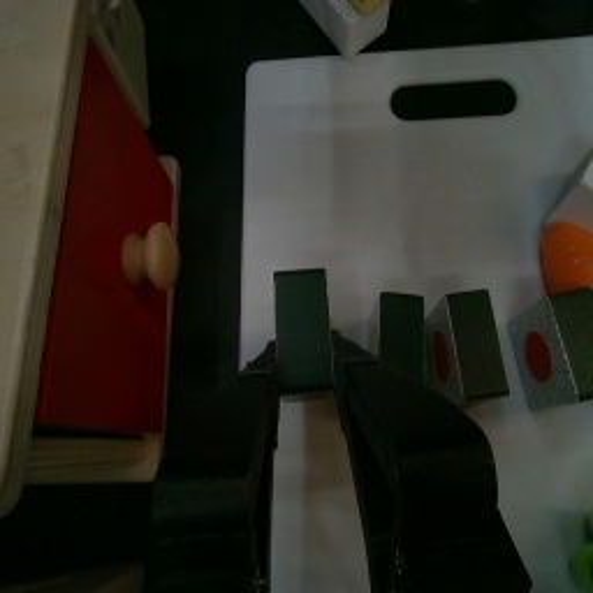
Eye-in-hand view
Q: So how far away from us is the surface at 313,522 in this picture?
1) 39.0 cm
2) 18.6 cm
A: 2)
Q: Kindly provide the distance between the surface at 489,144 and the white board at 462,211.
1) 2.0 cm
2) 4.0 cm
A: 2)
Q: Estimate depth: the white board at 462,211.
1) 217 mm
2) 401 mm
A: 1)
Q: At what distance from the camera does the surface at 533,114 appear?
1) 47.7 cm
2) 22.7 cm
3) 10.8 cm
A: 2)
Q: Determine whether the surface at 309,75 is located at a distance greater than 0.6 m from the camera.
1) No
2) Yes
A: 1)
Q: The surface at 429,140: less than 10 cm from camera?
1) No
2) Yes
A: 1)
